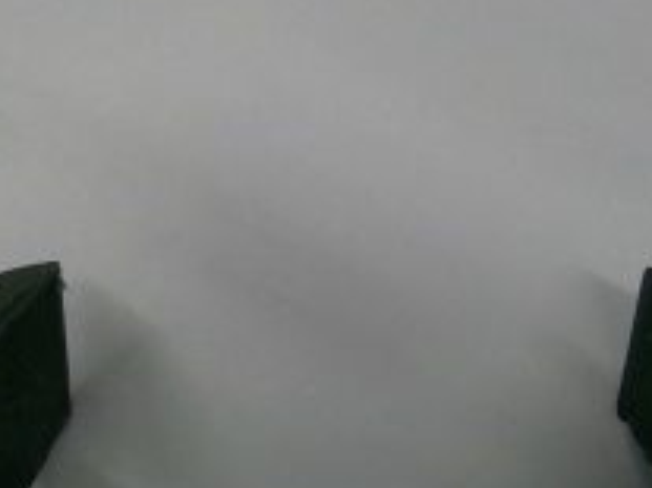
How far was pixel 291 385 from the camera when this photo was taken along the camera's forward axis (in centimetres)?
10.3

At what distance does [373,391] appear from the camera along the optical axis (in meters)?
0.103

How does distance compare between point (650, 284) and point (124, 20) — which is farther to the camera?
point (124, 20)

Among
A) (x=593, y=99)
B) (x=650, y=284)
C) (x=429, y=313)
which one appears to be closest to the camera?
(x=650, y=284)

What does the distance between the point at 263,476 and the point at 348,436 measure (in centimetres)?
1.4

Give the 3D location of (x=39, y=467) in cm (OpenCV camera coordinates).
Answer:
(-3.3, 2.6, 7.6)

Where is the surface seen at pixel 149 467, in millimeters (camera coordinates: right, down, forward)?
(-25, 32, 95)

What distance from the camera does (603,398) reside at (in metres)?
0.106

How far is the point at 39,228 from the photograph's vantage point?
11.2 cm

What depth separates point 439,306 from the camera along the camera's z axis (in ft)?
0.364

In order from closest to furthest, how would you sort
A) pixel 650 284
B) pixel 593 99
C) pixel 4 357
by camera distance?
pixel 4 357
pixel 650 284
pixel 593 99

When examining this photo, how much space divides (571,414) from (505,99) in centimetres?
6.0

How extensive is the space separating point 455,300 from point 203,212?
0.145ft

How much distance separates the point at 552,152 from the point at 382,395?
56 mm

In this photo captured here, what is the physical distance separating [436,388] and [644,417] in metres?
0.028

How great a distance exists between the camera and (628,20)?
0.476 feet

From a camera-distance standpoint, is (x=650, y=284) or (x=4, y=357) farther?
(x=650, y=284)

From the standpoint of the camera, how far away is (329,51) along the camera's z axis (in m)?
0.135

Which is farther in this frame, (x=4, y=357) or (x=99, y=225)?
(x=99, y=225)

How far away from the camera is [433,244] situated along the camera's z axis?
0.116 metres

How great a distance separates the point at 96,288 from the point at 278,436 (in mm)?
38

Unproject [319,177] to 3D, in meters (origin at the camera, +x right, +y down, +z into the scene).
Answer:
(-0.001, -0.012, 0.121)

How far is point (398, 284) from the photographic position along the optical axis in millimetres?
112
